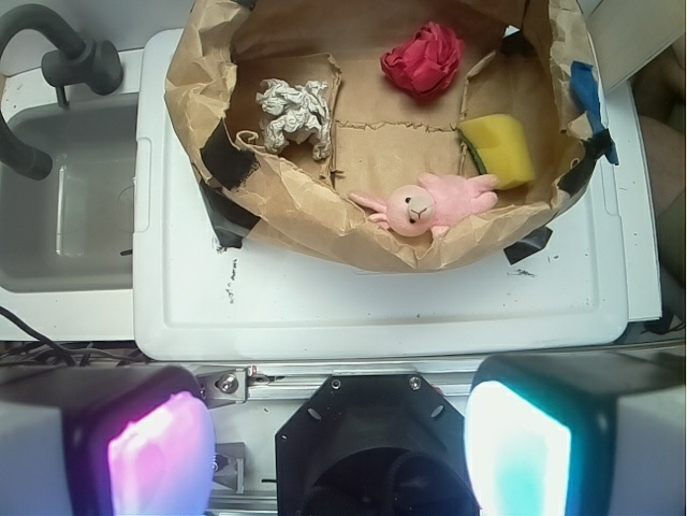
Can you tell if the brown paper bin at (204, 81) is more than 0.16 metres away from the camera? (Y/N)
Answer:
Y
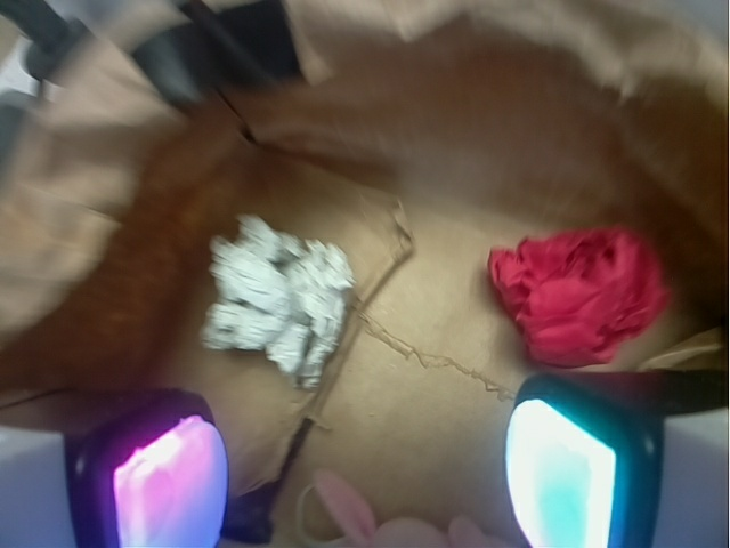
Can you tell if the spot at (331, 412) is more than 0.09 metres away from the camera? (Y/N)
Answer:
Y
